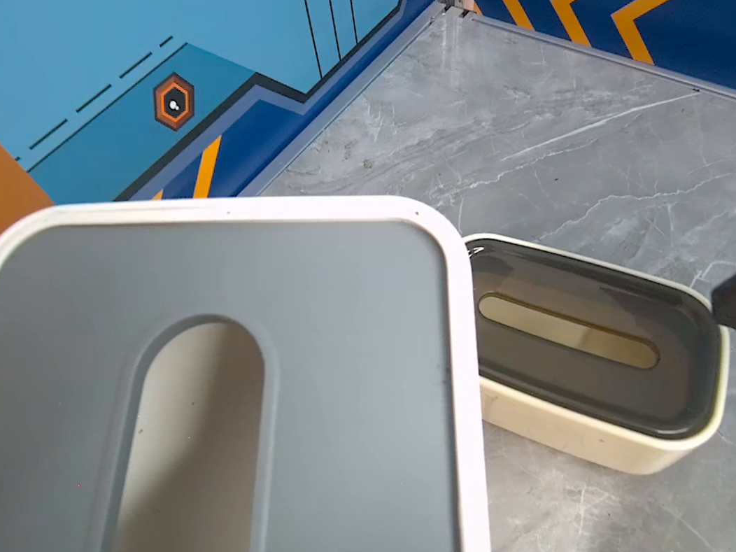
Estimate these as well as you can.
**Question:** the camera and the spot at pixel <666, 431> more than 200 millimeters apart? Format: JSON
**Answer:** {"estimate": true}

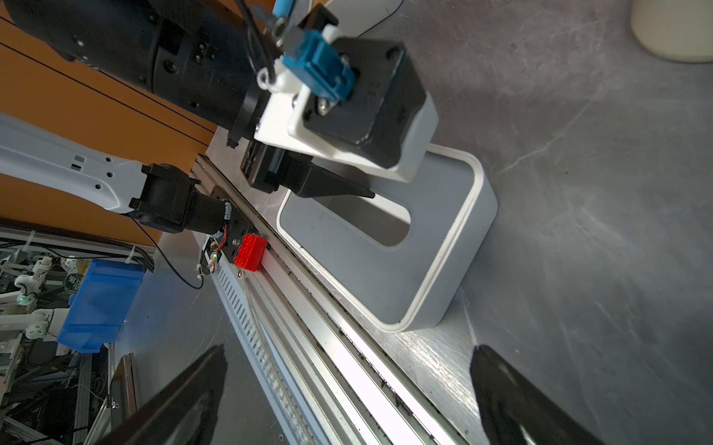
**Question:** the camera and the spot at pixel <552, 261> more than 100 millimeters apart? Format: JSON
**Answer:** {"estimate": true}

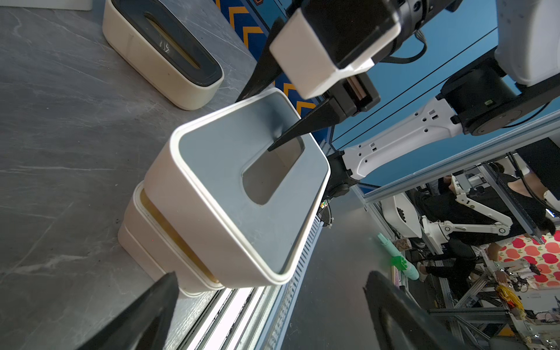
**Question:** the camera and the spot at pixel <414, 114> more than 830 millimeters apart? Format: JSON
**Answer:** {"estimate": false}

